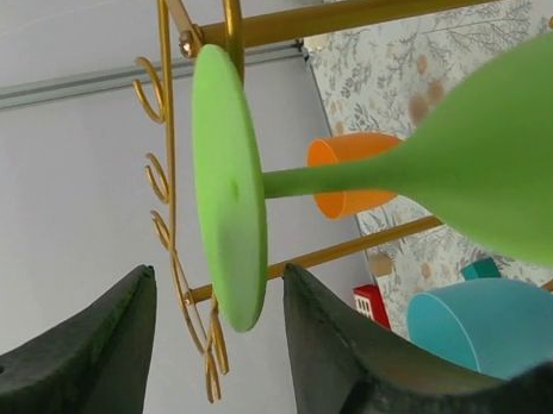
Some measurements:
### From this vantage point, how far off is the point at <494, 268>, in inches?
22.2 inches

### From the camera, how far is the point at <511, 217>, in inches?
5.0 inches

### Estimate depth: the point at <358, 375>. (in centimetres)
7.3 centimetres

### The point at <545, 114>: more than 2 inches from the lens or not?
Yep

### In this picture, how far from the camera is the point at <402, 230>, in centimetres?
41.3 centimetres

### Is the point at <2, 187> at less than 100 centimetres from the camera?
Yep

